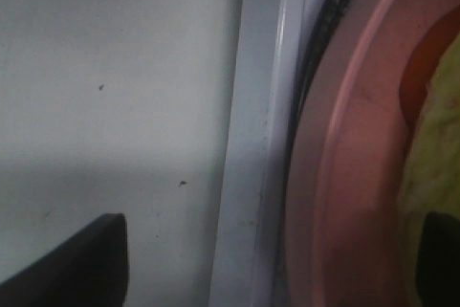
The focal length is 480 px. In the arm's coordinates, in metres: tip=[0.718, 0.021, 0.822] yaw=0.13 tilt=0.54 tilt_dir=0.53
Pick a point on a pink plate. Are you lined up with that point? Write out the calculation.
Pink plate: pixel (352, 153)
Where the gripper would land: (276, 248)
Gap right in the picture ≈ 0.038 m
Gap up in the picture ≈ 0.017 m
Picture right, in the arm's axes = (cos(yaw), sin(yaw)) = (cos(0.13), sin(0.13)) = (0.992, 0.130)
Picture up, in the arm's axes = (-sin(yaw), cos(yaw)) = (-0.130, 0.992)
Move = gap right * picture right + gap up * picture up = 0.038 * (0.992, 0.130) + 0.017 * (-0.130, 0.992) = (0.035, 0.022) m
New position = tip + move = (0.718, 0.021) + (0.035, 0.022) = (0.753, 0.043) m
Length of the move = sqrt(0.035^2 + 0.022^2) = 0.041 m
Lined up (within 0.02 m)? 0.041 >= 0.02, so no
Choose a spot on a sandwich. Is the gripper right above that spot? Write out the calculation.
Sandwich: pixel (457, 133)
Where the gripper would land: (276, 248)
Gap right in the picture ≈ 0.066 m
Gap up in the picture ≈ 0.024 m
Picture right, in the arm's axes = (cos(yaw), sin(yaw)) = (cos(0.13), sin(0.13)) = (0.992, 0.130)
Picture up, in the arm's axes = (-sin(yaw), cos(yaw)) = (-0.130, 0.992)
Move = gap right * picture right + gap up * picture up = 0.066 * (0.992, 0.130) + 0.024 * (-0.130, 0.992) = (0.062, 0.032) m
New position = tip + move = (0.718, 0.021) + (0.062, 0.032) = (0.780, 0.053) m
Length of the move = sqrt(0.062^2 + 0.032^2) = 0.070 m
Lined up (within 0.02 m)? 0.070 >= 0.02, so no
